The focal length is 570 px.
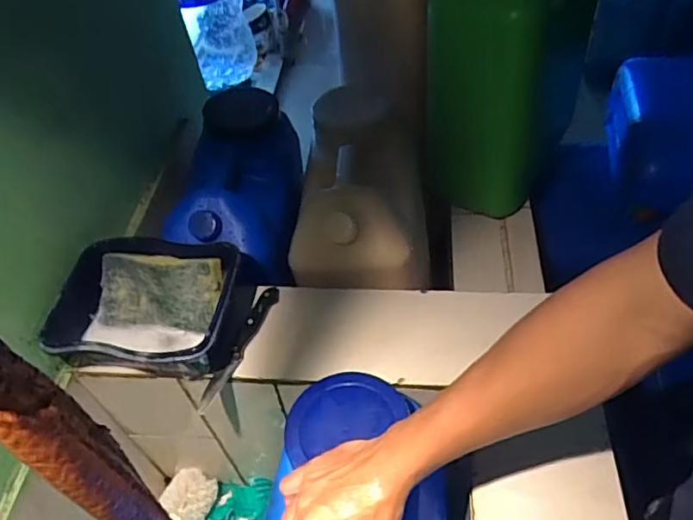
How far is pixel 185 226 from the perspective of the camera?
0.761m

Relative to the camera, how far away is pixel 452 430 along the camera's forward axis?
0.443 m

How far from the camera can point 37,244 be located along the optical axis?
72.0 cm

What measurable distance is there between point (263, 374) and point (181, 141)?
1.821 ft

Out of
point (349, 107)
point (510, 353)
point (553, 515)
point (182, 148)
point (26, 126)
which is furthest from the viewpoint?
point (182, 148)

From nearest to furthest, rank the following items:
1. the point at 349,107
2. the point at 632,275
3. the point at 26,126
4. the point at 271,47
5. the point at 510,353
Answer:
the point at 632,275
the point at 510,353
the point at 26,126
the point at 349,107
the point at 271,47

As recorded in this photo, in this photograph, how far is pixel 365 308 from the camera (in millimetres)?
726

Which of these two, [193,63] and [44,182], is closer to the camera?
[44,182]

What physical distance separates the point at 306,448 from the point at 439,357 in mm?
204

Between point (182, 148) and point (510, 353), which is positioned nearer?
point (510, 353)

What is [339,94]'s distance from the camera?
0.909 m

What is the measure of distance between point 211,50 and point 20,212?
31.99 inches

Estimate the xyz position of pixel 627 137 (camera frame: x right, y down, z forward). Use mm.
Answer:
(512, -224, 1043)

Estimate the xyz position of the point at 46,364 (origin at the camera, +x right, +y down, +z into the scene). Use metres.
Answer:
(-0.359, 0.125, 0.684)

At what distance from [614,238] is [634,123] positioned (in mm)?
221

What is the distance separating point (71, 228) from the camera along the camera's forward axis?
75.1cm

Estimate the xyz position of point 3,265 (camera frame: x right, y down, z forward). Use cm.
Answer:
(-41.7, 0.7, 69.4)

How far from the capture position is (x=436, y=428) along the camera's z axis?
1.474 feet

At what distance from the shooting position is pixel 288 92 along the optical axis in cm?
153.9

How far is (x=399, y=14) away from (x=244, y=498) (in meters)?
0.870

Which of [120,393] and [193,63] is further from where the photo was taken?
[193,63]

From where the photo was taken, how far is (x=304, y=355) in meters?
0.683

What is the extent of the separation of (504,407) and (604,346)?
0.086 m
